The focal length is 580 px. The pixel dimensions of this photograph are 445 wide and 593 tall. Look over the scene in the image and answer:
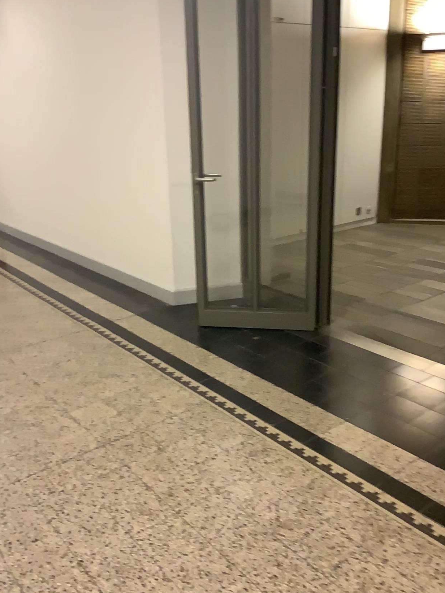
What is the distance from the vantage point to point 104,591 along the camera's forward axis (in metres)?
1.88

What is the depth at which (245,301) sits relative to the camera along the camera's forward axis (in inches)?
162

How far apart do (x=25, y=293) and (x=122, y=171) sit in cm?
132

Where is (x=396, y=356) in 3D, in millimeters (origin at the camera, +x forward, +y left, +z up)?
(3532, -1055, -360)

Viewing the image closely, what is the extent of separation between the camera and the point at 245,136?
148 inches

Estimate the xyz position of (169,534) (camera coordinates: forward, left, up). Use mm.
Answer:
(2111, 193, -863)

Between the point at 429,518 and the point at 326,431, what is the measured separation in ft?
2.18

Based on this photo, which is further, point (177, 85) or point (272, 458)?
point (177, 85)

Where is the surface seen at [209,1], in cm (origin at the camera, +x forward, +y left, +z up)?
(397, 9, 205)

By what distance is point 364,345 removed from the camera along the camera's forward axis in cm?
370

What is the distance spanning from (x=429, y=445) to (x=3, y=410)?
2.10 m

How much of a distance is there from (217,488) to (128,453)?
1.57ft

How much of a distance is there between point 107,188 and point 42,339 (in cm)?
163

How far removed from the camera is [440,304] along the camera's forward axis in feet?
14.3

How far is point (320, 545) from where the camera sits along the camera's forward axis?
6.73 ft

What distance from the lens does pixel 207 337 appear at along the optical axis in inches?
153

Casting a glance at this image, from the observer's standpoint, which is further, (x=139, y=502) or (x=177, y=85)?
(x=177, y=85)

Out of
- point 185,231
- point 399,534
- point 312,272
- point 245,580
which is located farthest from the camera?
point 185,231

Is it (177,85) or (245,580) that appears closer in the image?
(245,580)

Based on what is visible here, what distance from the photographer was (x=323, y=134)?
11.7 feet

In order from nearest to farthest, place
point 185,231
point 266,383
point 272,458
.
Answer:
point 272,458 → point 266,383 → point 185,231

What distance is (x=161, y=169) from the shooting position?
169 inches

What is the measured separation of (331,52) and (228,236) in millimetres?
1535
